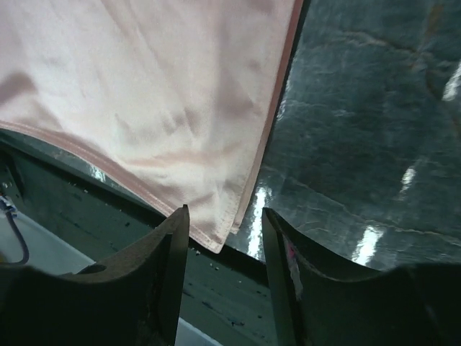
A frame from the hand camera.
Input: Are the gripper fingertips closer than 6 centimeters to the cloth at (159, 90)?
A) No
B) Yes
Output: A)
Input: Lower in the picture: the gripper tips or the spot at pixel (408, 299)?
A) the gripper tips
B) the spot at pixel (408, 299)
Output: B)
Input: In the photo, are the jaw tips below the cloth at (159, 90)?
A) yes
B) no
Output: A)
